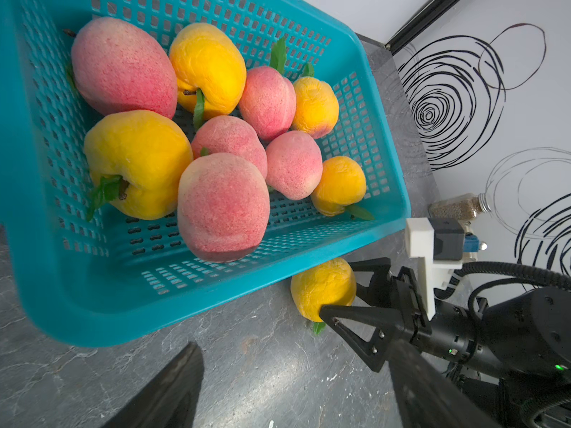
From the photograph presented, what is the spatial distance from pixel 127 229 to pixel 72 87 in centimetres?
11.0

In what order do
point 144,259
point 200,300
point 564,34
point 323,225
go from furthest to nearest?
point 564,34, point 323,225, point 144,259, point 200,300

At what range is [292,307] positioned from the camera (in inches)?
11.77

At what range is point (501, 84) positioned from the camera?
54.7cm

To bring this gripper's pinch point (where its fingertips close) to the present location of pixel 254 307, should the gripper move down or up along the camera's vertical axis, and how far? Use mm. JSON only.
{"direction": "down", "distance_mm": 47}

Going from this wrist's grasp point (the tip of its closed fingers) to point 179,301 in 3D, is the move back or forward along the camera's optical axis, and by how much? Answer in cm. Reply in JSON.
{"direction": "forward", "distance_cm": 4.3}

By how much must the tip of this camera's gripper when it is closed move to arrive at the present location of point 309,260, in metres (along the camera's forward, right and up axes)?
(0.101, 0.015, 0.015)

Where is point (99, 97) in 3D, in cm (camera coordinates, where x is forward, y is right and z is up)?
(19.0, -14.1, 8.3)

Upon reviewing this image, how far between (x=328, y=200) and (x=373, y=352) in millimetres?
166

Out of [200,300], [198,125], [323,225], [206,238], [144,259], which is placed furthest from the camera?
[323,225]

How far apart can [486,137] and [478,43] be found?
212 millimetres

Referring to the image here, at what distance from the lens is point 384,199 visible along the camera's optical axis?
0.327m

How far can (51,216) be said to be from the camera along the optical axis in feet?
0.387

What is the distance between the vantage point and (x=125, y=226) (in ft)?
0.715

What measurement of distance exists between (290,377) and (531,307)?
0.239 metres

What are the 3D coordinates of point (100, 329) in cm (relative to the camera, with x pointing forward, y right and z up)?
(11.6, -8.7, -5.1)

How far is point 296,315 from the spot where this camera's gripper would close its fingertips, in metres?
0.215

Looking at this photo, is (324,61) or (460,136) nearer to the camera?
(324,61)

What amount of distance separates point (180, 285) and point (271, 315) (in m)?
0.151

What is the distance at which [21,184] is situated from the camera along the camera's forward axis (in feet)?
0.366

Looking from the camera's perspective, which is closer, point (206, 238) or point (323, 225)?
point (206, 238)

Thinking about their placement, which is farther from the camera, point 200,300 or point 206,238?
point 206,238

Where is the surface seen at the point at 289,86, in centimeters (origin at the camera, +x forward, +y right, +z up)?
(27.8, 0.5, 13.8)

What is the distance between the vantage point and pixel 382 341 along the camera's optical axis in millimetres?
232

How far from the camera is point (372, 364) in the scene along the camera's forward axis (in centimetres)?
23.7

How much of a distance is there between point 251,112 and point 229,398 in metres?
0.279

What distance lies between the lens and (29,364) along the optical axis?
0.171 m
